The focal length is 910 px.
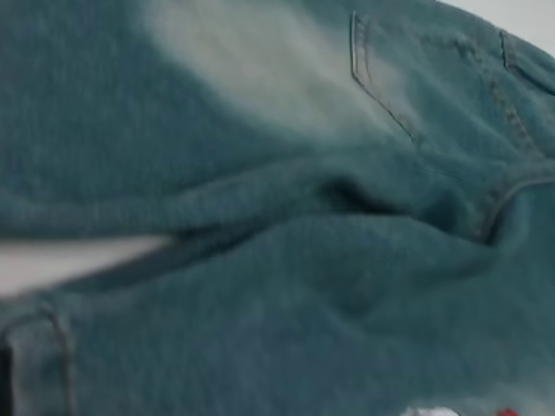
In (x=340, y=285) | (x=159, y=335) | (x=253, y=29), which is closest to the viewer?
(x=159, y=335)

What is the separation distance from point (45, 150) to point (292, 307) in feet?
0.29

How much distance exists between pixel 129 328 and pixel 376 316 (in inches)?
3.77

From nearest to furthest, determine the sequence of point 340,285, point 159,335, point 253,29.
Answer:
1. point 159,335
2. point 340,285
3. point 253,29

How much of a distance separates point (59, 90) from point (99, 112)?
0.56 inches

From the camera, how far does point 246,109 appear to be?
0.35 m

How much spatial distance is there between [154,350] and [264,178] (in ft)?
0.26

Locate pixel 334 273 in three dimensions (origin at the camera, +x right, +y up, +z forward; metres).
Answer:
(0.018, -0.021, 0.297)

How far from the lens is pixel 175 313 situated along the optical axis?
25.1cm

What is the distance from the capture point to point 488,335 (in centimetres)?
33.5

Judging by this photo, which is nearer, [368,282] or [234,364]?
[234,364]

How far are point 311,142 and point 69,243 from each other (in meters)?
0.13

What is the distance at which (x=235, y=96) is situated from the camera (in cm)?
34.9

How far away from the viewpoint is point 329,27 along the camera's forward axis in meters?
0.44

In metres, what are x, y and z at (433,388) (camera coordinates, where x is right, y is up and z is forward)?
(0.051, -0.059, 0.299)

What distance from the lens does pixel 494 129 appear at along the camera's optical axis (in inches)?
18.68

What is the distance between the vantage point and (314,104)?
0.38 m

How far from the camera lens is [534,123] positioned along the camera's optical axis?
50.4 centimetres

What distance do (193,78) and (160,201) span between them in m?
0.09

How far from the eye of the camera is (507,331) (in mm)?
344

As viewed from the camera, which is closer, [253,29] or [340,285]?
[340,285]

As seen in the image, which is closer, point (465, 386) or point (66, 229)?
point (66, 229)

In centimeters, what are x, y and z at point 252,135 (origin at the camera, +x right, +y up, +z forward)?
(-0.9, 2.7, 33.6)
